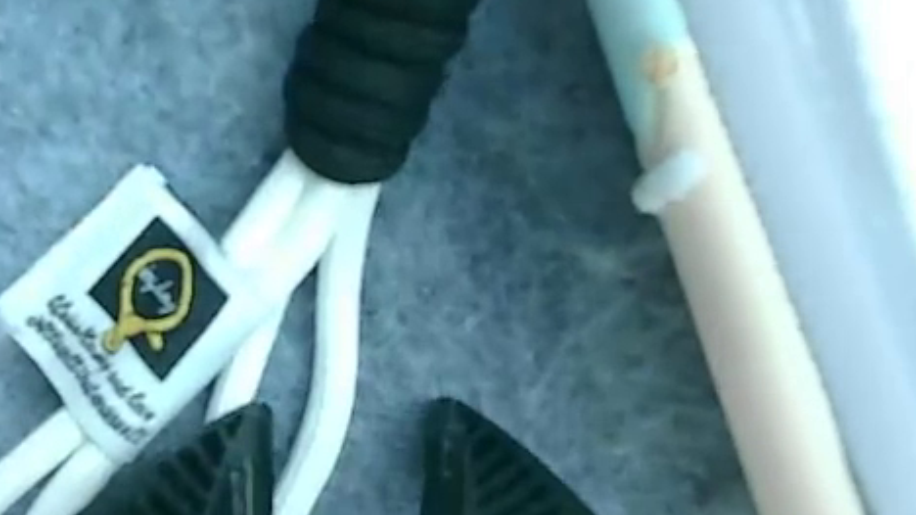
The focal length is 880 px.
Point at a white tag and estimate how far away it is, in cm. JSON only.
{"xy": [136, 312], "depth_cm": 11.7}
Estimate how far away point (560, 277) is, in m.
0.117
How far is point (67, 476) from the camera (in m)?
0.122
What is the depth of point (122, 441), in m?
0.120
